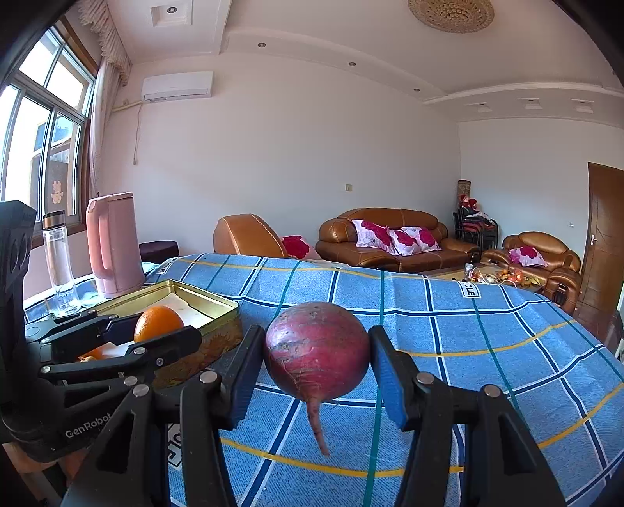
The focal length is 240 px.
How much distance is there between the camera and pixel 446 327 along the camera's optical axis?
287 millimetres

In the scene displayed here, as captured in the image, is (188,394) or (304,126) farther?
(304,126)

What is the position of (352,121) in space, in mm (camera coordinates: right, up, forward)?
(476, 1879, 2613)

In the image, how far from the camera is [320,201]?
2.741m

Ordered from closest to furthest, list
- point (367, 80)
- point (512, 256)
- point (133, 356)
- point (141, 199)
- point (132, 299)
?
point (133, 356) → point (132, 299) → point (141, 199) → point (512, 256) → point (367, 80)

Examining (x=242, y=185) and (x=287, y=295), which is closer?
(x=287, y=295)

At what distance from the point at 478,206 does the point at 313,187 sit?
9.761 feet

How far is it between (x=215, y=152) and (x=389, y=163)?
2243mm

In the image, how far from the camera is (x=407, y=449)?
0.138 m

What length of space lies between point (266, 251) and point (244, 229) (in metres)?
0.228

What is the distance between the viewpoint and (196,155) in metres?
2.046

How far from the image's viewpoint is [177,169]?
2.007 metres

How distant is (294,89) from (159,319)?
9.793 ft

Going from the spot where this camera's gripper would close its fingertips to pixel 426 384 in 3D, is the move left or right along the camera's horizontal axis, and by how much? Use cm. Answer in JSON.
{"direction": "right", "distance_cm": 3.6}

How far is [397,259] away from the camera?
7.348 feet

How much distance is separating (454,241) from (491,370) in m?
3.348

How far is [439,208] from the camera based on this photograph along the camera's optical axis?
3563 mm

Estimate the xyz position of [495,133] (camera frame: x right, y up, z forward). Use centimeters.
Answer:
(311.5, 231.8, 273.8)

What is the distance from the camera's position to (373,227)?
2460mm

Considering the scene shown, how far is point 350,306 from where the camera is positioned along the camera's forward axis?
34.8 centimetres

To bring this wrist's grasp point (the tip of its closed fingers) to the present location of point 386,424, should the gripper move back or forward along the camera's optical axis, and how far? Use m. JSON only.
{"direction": "forward", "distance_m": 0.041}

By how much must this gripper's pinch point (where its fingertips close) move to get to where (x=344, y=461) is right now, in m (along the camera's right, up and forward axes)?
(0.022, -0.111, 0.009)

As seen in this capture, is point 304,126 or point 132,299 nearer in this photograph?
point 132,299

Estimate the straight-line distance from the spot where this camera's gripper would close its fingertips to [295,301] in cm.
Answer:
24.1

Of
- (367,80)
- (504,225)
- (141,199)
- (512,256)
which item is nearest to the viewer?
(141,199)

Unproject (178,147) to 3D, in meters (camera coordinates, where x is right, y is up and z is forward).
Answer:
(-1.401, 1.245, 1.934)

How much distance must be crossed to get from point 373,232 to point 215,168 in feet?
5.830
